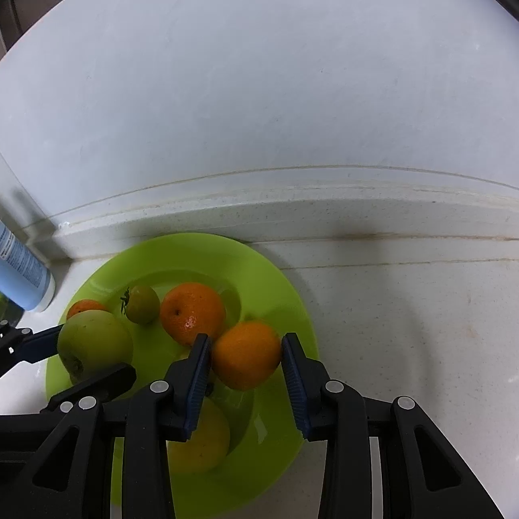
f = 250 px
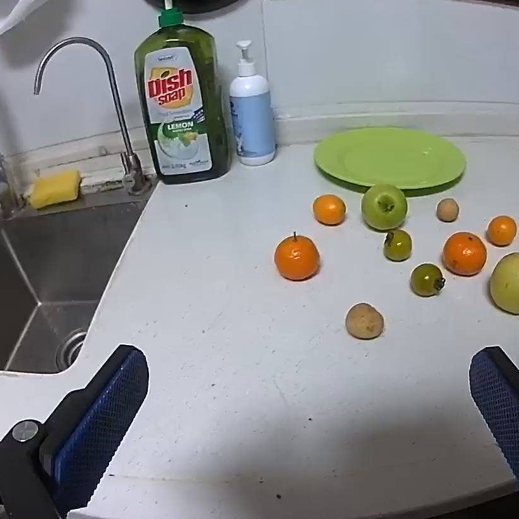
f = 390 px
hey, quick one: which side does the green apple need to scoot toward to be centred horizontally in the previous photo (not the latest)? Right
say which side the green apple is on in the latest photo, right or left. Right
